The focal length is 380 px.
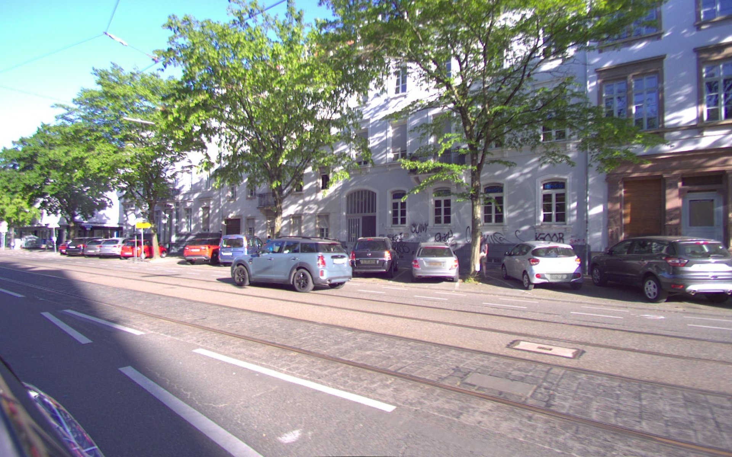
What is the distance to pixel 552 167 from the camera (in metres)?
16.9

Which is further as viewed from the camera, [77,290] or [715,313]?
[77,290]

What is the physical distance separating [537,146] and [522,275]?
23.7 ft

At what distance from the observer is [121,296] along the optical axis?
9.73m

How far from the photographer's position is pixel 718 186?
45.4 feet

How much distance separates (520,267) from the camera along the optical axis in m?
12.9

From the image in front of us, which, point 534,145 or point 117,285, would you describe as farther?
point 534,145

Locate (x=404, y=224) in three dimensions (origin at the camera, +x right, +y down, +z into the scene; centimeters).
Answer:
(285, -19, 2451)

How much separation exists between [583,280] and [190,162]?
1287 inches

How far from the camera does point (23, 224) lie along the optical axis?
5262 centimetres

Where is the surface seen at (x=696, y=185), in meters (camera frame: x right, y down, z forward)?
(12.55, -1.51, 14.22)

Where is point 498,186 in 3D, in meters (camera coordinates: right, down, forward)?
(6.66, -1.94, 18.40)

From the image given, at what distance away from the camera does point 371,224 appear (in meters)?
26.5

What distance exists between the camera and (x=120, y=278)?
15.2m

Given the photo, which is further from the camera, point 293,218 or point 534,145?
point 293,218

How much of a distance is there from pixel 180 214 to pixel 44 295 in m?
26.9

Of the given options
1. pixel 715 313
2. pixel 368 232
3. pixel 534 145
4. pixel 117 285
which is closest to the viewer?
pixel 715 313

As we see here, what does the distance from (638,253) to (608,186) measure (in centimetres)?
569

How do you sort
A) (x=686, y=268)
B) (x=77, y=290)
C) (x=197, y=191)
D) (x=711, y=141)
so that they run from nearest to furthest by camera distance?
(x=686, y=268) < (x=77, y=290) < (x=711, y=141) < (x=197, y=191)

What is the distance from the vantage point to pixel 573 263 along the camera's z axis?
11700 millimetres

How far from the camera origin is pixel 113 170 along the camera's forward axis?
77.4 feet

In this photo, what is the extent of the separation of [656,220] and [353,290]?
40.8 ft

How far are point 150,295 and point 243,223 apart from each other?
19.9 meters
